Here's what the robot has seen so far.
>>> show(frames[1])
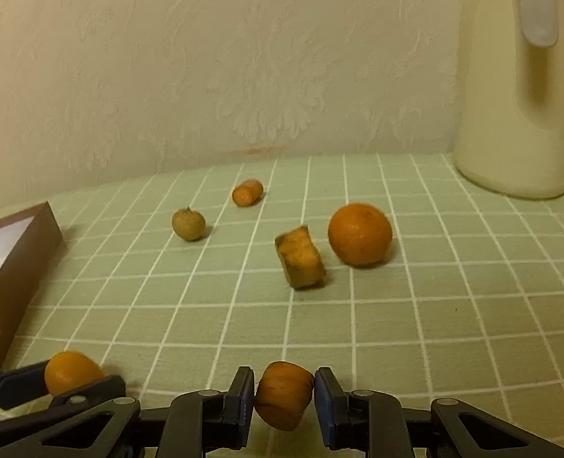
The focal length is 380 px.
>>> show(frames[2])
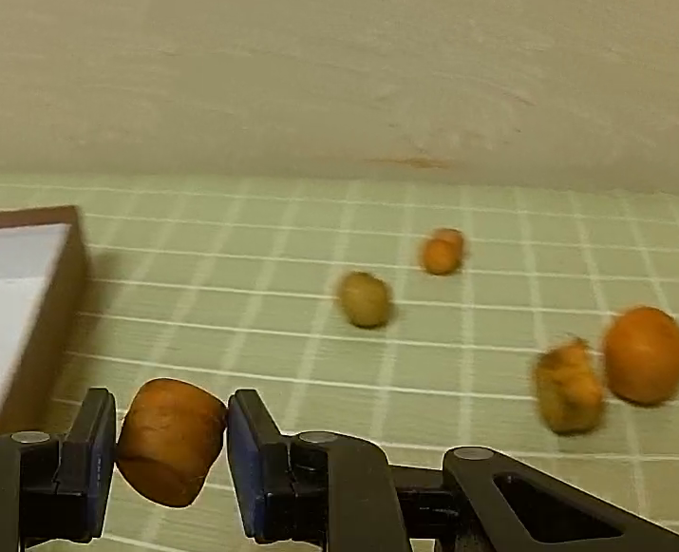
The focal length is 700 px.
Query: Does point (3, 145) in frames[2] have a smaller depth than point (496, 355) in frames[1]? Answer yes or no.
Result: no
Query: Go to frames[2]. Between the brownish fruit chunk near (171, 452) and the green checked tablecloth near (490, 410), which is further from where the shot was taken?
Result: the green checked tablecloth
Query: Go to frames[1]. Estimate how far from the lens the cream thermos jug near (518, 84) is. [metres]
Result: 0.257m
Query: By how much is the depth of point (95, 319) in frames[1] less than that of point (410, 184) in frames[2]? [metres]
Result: 0.246m
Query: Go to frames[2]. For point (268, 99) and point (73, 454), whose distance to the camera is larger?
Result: point (268, 99)
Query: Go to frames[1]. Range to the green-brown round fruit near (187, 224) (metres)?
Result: 0.300m
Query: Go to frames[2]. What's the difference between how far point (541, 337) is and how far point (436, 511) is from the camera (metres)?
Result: 0.255m
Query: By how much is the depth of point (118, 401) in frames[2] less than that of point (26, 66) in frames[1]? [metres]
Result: 0.108m
